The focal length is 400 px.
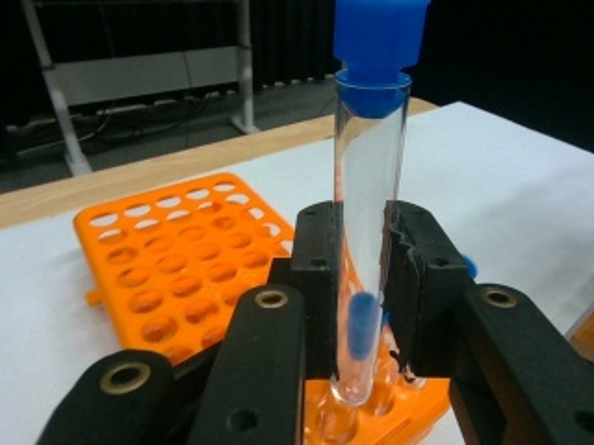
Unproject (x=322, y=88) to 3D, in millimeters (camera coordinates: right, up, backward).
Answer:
(163, 862, -2575)

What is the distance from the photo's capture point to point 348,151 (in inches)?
2.74

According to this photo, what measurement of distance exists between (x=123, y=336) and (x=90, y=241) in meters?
0.085

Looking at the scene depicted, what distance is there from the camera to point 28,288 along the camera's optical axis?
0.971ft

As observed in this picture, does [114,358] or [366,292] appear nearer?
[114,358]

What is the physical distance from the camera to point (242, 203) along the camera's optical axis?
33.2 cm

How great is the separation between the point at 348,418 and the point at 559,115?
1.034 m

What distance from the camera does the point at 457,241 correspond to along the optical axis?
356mm

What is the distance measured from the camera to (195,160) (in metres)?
0.498

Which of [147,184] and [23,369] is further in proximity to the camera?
[147,184]

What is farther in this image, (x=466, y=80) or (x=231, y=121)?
(x=231, y=121)

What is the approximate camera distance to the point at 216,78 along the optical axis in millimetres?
1823

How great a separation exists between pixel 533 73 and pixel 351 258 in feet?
3.749

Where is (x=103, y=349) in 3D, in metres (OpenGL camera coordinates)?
(-0.120, -0.079, -0.256)

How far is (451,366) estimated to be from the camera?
0.078 m

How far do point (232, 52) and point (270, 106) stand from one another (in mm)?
524

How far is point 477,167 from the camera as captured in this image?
0.474 m
